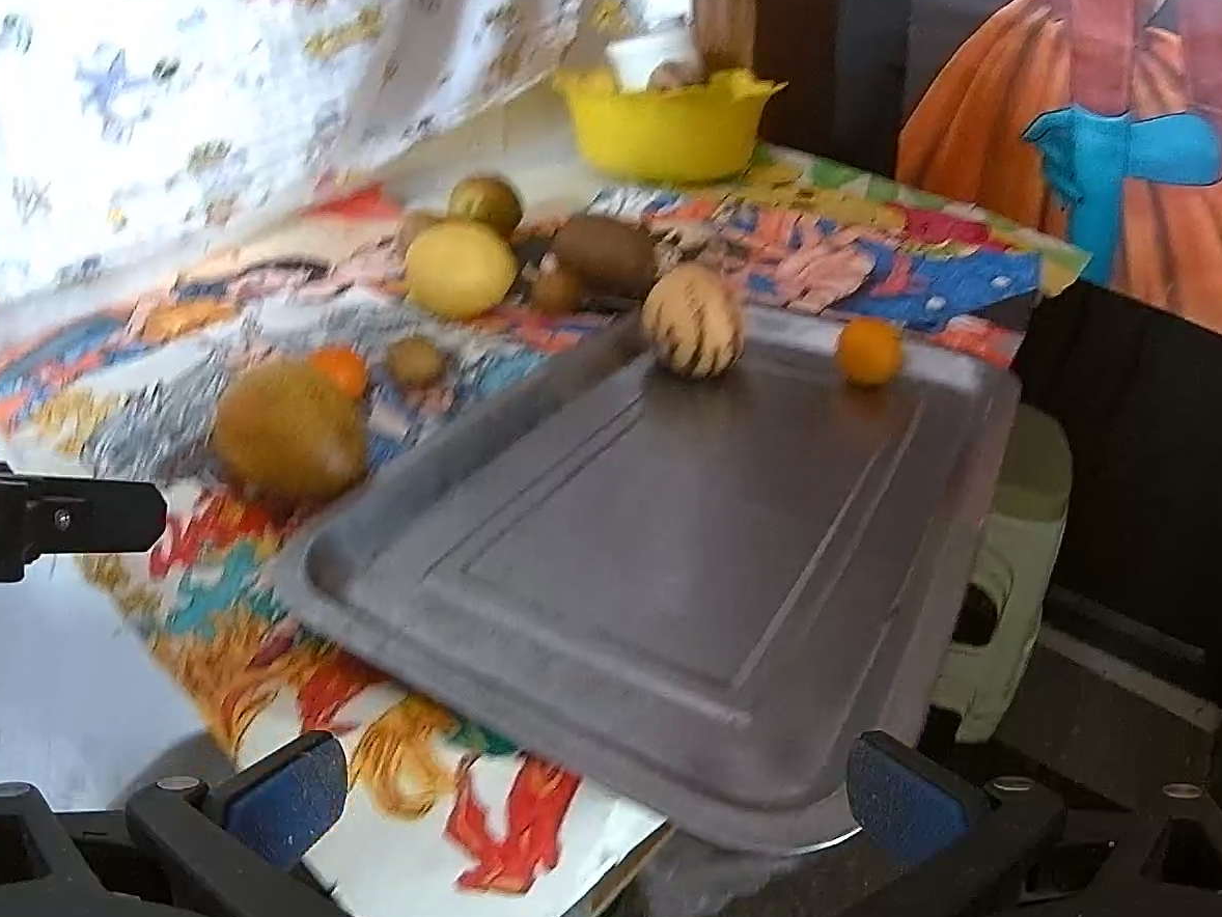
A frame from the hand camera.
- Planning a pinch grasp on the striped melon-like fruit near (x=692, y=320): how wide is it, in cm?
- Something like 4.7 cm.
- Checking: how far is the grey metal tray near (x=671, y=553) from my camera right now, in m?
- Close to 0.263 m.
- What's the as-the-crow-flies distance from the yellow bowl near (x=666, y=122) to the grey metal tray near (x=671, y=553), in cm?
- Straight line: 48.7 cm.
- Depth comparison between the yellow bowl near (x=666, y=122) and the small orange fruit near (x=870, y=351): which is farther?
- The yellow bowl sits farther back.
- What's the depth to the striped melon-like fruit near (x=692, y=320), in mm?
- Its depth is about 339 mm.
